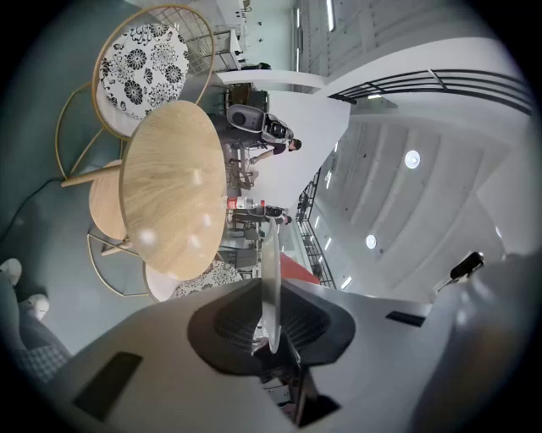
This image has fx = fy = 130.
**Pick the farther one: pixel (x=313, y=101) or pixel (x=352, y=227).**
pixel (x=352, y=227)

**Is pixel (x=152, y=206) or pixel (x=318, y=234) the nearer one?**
pixel (x=152, y=206)

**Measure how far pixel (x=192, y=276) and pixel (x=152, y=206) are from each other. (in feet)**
0.8

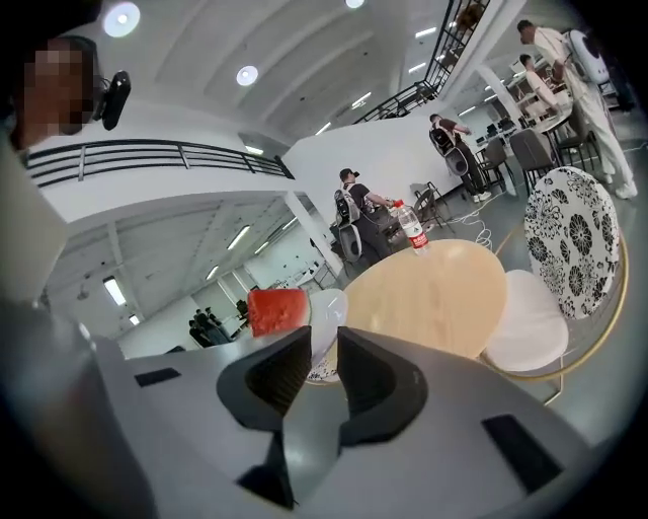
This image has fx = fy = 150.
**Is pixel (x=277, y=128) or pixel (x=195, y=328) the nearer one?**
pixel (x=195, y=328)

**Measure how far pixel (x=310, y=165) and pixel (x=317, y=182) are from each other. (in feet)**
1.7

